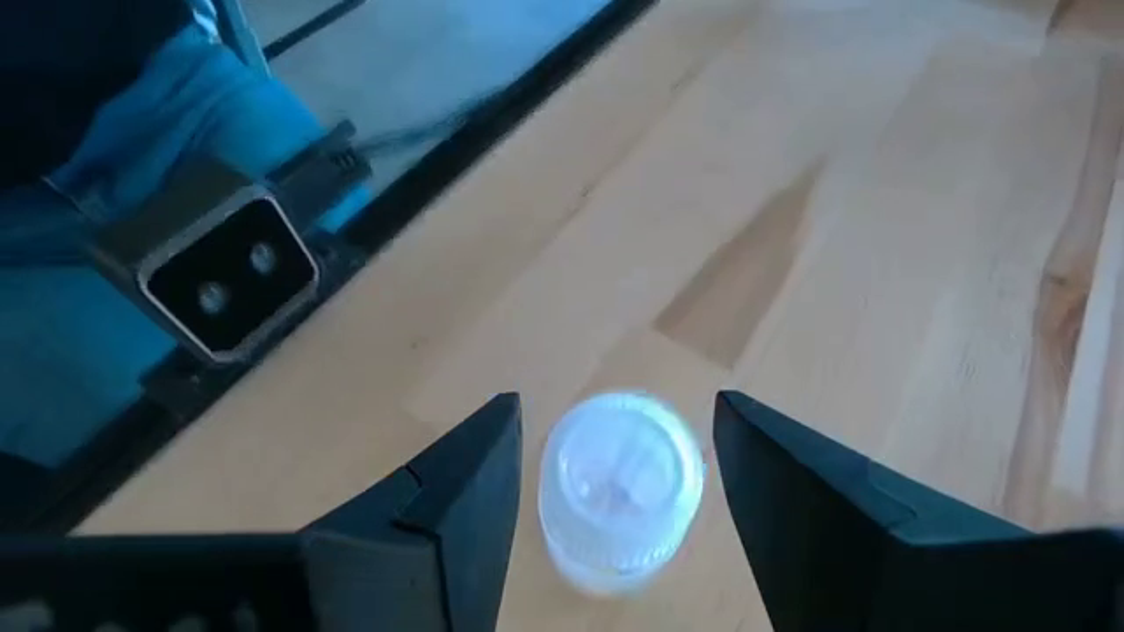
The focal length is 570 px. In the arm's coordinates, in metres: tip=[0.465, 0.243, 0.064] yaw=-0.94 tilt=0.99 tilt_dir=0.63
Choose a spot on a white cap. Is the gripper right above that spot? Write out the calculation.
White cap: pixel (622, 459)
Spot straight below the gripper: (626, 423)
Offset right in the picture: about -0.002 m
Offset up in the picture: about -0.007 m
Picture right, in the arm's axes = (cos(yaw), sin(yaw)) = (cos(-0.94), sin(-0.94)) = (0.590, -0.808)
Picture up, in the arm's axes = (-sin(yaw), cos(yaw)) = (0.808, 0.590)
Move = offset right * picture right + offset up * picture up = -0.002 * (0.590, -0.808) + (-0.007) * (0.808, 0.590) = (-0.007, -0.003) m
Goal = tip + move = (0.465, 0.243) + (-0.007, -0.003) = (0.458, 0.240) m
Distance to move = sqrt((-0.007)^2 + (-0.003)^2) = 0.008 m
Lined up (within 0.02 m)? 0.008 < 0.02, so yes
